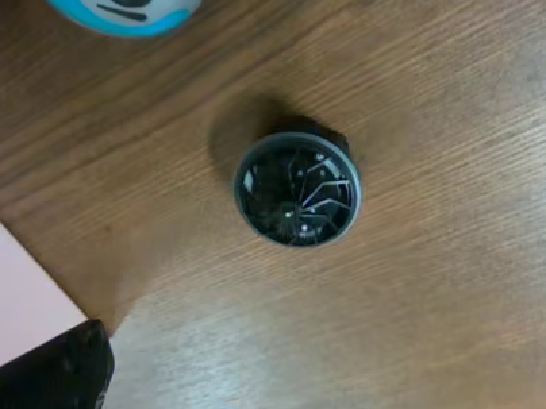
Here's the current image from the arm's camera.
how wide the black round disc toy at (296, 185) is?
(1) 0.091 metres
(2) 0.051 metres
2
